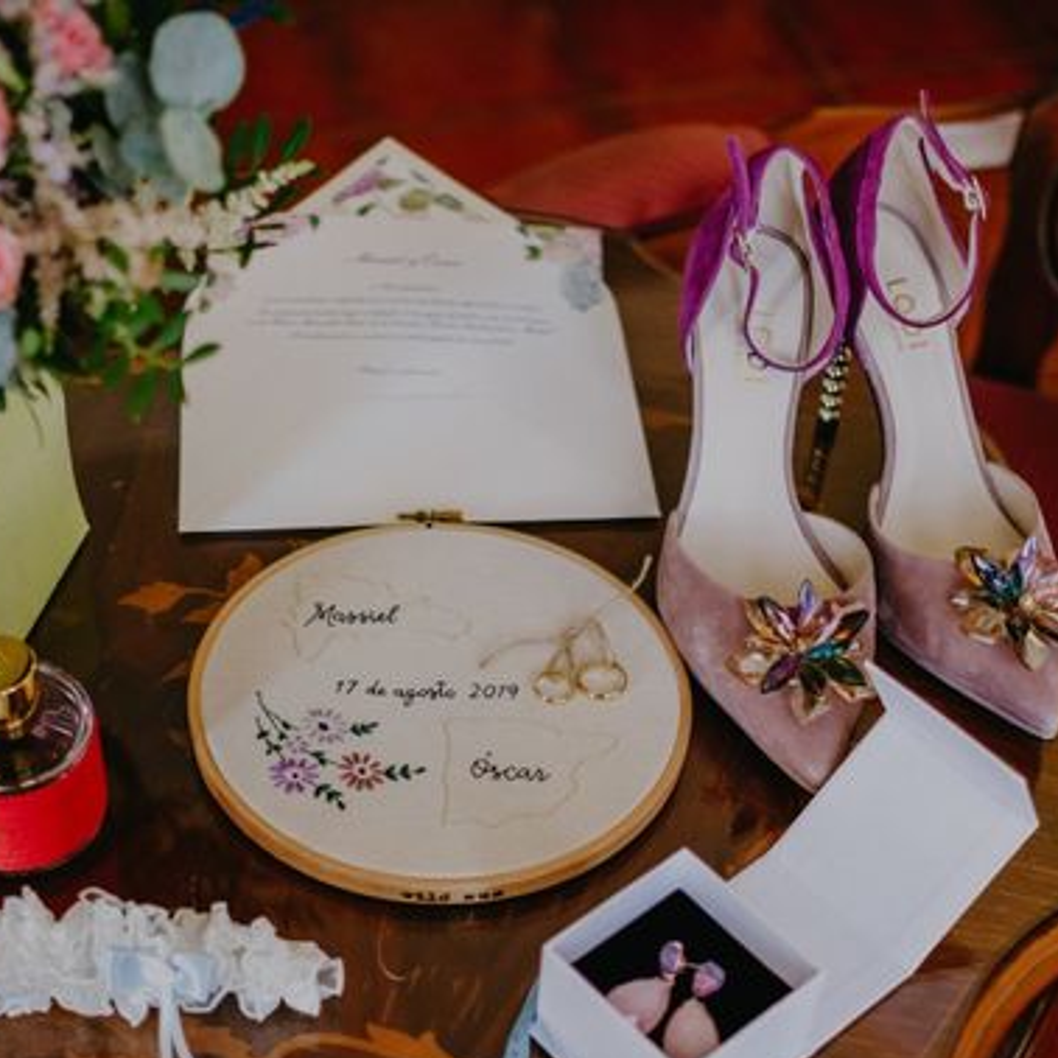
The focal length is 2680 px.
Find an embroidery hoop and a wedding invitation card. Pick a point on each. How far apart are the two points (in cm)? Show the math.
Embroidery hoop: at (435, 580), depth ≈ 106.1 cm
Wedding invitation card: at (410, 368), depth ≈ 116.2 cm
Offset in the image plane ≈ 9.6 cm
Depth offset = 116.2 - 106.1 = 10.1 cm
Straight-line distance = √(offset in the image plane² + depth offset²) = √(9.6² + 10.1²) = 13.9 cm
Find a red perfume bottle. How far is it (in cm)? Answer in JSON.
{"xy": [12, 759], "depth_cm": 94.9}
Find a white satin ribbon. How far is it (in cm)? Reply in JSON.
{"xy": [177, 1053], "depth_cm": 92.5}
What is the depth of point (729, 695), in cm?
101.5
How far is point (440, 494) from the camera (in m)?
1.109
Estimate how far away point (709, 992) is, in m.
0.907
